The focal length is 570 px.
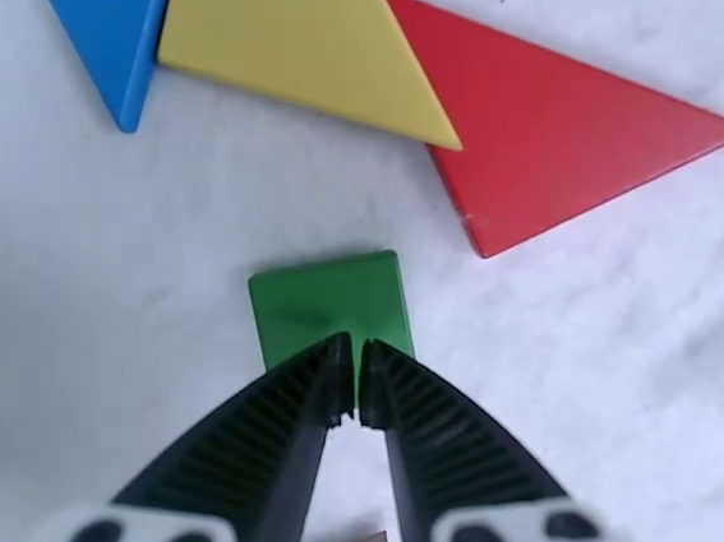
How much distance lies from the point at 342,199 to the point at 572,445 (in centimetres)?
8.6

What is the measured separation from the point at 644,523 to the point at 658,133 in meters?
0.101

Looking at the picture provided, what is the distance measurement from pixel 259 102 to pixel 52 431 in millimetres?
93

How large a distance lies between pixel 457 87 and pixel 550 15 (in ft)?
0.098

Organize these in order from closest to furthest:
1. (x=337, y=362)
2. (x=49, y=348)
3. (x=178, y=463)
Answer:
(x=178, y=463), (x=337, y=362), (x=49, y=348)

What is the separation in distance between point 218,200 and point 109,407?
57 mm

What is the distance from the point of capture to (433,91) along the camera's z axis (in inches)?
4.90

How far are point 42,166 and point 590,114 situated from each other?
0.406ft

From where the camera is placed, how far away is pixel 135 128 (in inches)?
5.13

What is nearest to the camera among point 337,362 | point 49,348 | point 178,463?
point 178,463

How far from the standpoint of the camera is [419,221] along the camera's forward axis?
0.451 ft

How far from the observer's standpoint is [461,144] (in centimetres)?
12.7

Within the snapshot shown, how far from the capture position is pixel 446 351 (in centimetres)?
14.3

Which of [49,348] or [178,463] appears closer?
[178,463]

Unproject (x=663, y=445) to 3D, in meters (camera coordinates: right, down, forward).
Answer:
(0.078, 0.045, 0.148)

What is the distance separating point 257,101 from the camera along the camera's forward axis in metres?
0.132

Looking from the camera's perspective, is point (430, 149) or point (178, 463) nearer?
point (178, 463)

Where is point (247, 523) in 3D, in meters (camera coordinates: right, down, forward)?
(-0.015, 0.034, 0.079)

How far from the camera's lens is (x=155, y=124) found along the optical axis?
13.2 centimetres

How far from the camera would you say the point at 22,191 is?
0.437 ft

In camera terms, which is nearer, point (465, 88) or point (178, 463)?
point (178, 463)

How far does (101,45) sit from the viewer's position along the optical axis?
0.123 meters

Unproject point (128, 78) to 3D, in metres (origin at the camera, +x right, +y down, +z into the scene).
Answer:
(-0.050, -0.041, 0.124)
